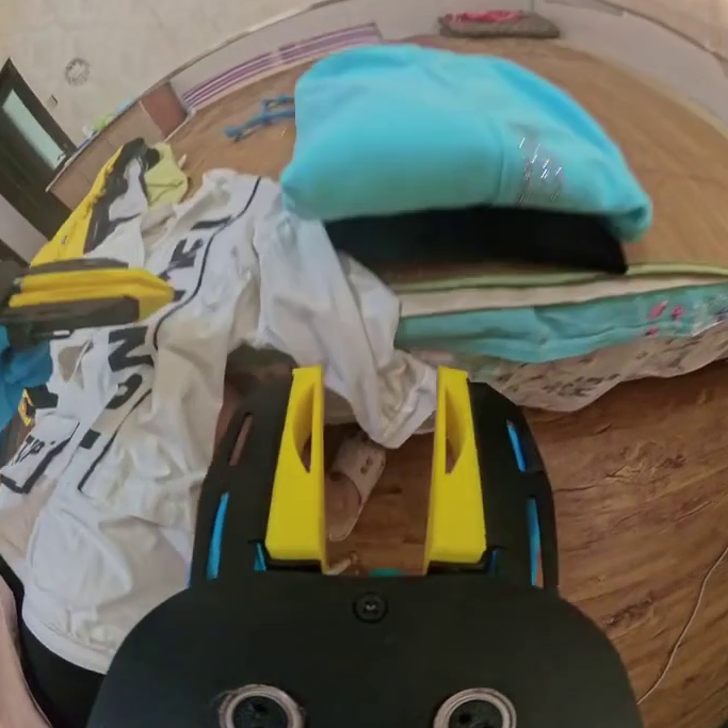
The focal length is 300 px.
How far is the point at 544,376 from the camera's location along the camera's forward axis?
347mm

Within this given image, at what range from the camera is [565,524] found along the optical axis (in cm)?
54.9

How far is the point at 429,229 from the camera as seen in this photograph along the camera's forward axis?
224 millimetres

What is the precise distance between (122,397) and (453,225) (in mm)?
336

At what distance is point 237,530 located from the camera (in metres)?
0.06

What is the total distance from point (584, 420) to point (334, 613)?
2.729 ft

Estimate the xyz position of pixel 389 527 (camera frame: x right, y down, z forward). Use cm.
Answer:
(6.3, 39.9, 66.9)

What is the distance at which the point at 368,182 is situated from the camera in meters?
0.17

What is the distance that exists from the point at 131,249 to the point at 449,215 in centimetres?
49.4

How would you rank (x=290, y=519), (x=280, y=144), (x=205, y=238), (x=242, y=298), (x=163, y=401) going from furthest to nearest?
(x=280, y=144), (x=205, y=238), (x=242, y=298), (x=163, y=401), (x=290, y=519)

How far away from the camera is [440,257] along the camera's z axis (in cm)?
24.8

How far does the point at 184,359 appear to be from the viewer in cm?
23.3

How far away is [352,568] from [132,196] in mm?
1043

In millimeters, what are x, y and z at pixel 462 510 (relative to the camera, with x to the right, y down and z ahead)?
(24, 35, 64)

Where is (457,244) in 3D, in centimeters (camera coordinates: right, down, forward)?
(7.8, -10.0, 23.3)

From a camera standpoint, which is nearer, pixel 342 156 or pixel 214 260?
pixel 342 156

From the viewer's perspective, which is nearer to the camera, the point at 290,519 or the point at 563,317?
the point at 290,519

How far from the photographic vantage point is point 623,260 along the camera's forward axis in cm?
19.9

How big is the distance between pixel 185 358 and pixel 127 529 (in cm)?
14.9

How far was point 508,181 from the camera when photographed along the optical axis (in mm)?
162

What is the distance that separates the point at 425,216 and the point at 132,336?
30.4cm

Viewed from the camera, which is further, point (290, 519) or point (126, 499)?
point (126, 499)

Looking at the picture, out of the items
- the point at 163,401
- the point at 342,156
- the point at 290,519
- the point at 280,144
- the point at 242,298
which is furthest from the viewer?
the point at 280,144
